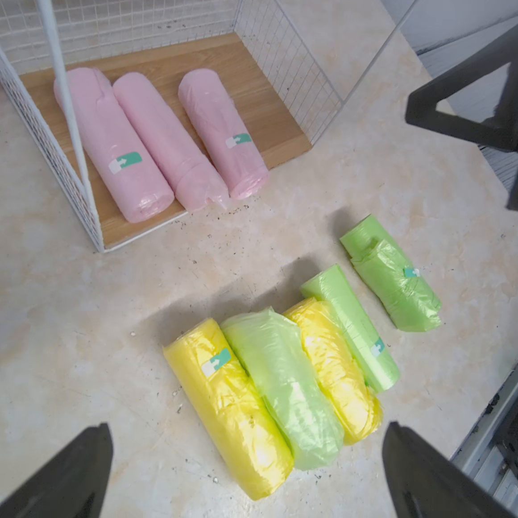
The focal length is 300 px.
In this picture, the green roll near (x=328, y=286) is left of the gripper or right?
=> The answer is right.
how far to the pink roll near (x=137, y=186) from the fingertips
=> About 21.5 cm straight-line.
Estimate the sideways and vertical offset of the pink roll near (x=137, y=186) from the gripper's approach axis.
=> The alignment correction needed for the pink roll near (x=137, y=186) in the gripper's frame is 8.6 cm to the left and 3.0 cm up.
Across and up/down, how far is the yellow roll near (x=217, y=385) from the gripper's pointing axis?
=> Go 1.7 cm to the left and 10.0 cm down.
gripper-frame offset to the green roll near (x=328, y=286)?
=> In the gripper's frame, the offset from the fingertips to the green roll near (x=328, y=286) is 9.3 cm to the right, 7.0 cm down and 20.6 cm forward.
